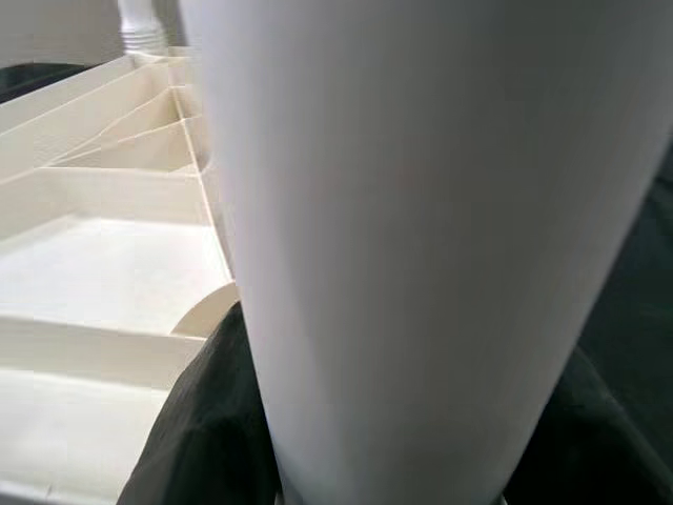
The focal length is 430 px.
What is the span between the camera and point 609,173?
4.5 centimetres

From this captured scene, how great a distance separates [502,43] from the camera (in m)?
0.038

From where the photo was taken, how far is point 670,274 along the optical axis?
0.677 ft

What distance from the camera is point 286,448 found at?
6.0cm

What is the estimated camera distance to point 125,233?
25.4cm

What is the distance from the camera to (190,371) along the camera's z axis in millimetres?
65

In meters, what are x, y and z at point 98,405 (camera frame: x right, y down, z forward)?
(-0.092, 0.062, 0.164)

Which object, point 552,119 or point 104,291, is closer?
point 552,119

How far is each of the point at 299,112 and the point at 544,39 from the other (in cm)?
2.4

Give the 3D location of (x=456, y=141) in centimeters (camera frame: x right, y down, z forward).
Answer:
(1.2, -1.0, 4.2)

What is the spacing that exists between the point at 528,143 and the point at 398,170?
13mm

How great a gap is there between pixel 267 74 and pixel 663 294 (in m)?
0.223

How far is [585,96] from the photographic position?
40 millimetres

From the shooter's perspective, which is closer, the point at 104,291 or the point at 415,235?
the point at 415,235

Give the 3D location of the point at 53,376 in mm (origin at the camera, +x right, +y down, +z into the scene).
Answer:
(-116, 54, 175)

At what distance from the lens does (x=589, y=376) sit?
62mm

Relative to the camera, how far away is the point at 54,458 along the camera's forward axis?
14.4 cm

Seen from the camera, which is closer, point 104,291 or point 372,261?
point 372,261

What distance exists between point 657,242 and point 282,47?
10.00 inches

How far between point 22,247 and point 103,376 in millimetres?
127
